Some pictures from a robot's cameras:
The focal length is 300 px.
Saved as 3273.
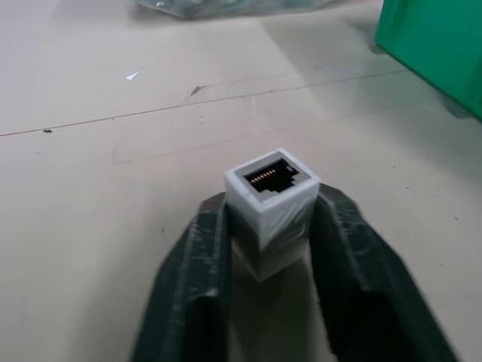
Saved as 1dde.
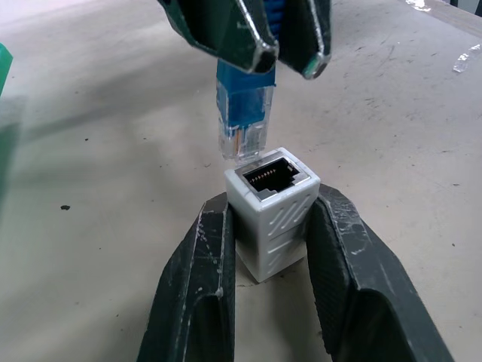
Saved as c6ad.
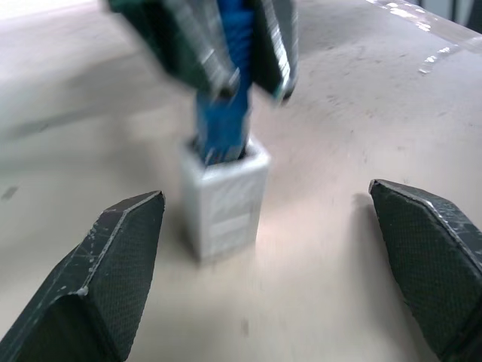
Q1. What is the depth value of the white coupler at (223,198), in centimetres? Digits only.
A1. 8

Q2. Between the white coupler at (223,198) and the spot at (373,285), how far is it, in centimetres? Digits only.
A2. 5

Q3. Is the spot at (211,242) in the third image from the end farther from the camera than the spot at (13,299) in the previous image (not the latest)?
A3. Nope

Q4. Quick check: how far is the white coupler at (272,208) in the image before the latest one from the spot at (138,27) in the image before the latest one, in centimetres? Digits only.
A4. 20

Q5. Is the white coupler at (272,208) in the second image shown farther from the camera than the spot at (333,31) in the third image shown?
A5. Nope

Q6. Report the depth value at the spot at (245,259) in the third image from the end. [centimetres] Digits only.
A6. 9

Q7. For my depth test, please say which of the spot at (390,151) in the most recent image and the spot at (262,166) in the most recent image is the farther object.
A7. spot at (390,151) in the most recent image

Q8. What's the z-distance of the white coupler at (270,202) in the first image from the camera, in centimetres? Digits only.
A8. 8

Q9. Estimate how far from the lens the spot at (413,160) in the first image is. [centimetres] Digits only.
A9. 14

